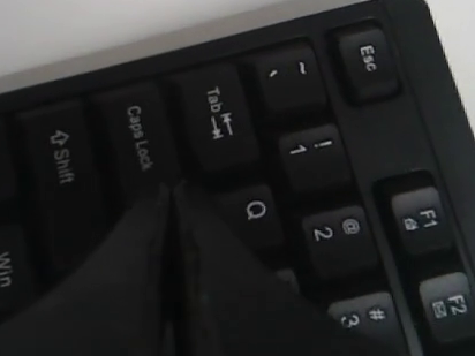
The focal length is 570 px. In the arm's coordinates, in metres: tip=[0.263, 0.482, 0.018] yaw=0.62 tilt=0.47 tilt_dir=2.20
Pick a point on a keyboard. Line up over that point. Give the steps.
Keyboard: pixel (322, 128)
Spot straight below the gripper: (168, 236)
Gap right in the picture ≈ 0.035 m
Gap up in the picture ≈ 0.029 m
Picture right, in the arm's axes = (cos(yaw), sin(yaw)) = (cos(0.62), sin(0.62)) = (0.814, 0.581)
Picture up, in the arm's axes = (-sin(yaw), cos(yaw)) = (-0.581, 0.814)
Move = gap right × picture right + gap up × picture up = 0.035 × (0.814, 0.581) + 0.029 × (-0.581, 0.814) = (0.012, 0.044) m
New position = tip + move = (0.263, 0.482) + (0.012, 0.044) = (0.275, 0.526) m
Length of the move = √(0.012² + 0.044²) = 0.046 m
Already lined up (within 0.02 m)? 0.046 ≥ 0.02, so no
